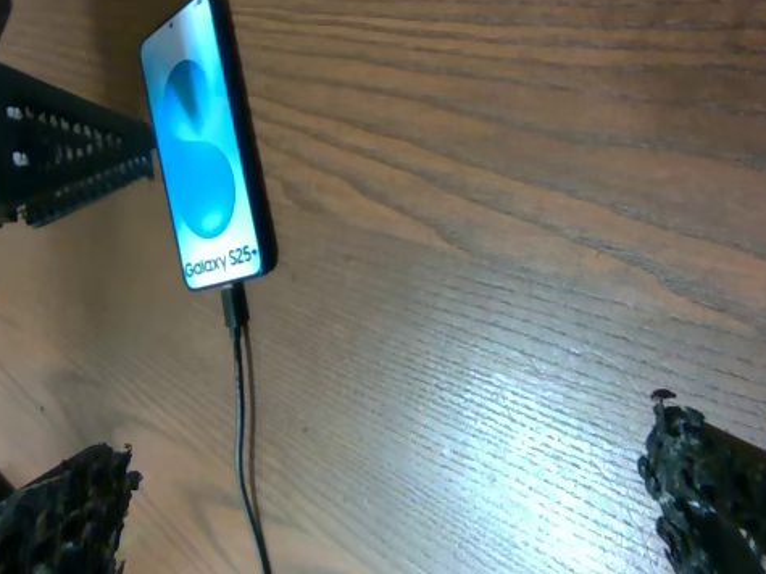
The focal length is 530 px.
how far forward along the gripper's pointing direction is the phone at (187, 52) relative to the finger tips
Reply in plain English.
In the gripper's forward direction, the gap from the tips to the phone at (187, 52) measures 244mm.
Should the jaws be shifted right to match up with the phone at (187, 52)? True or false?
false
